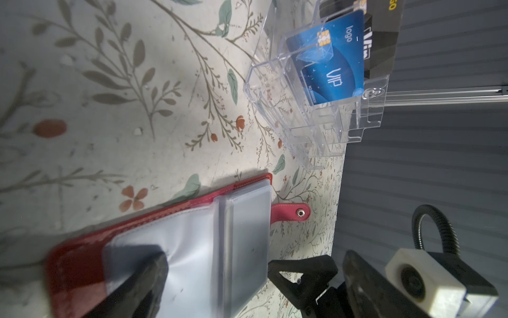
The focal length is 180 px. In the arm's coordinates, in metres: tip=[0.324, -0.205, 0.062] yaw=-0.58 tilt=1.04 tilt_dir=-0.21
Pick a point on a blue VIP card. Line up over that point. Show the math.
Blue VIP card: pixel (329, 65)
Where the gripper would land: (203, 236)
Offset right in the picture: about 0.101 m
Offset up in the picture: about 0.115 m
Picture right, in the arm's axes = (cos(yaw), sin(yaw)) = (cos(-0.58), sin(-0.58)) = (0.836, -0.548)
Picture up, in the arm's axes = (-sin(yaw), cos(yaw)) = (0.548, 0.836)
Move = offset right * picture right + offset up * picture up = 0.101 * (0.836, -0.548) + 0.115 * (0.548, 0.836) = (0.147, 0.041) m
New position = tip + move = (0.324, -0.205) + (0.147, 0.041) = (0.471, -0.164) m
Distance to move = sqrt(0.147^2 + 0.041^2) = 0.153 m
Already lined up (within 0.02 m)? 0.153 >= 0.02, so no
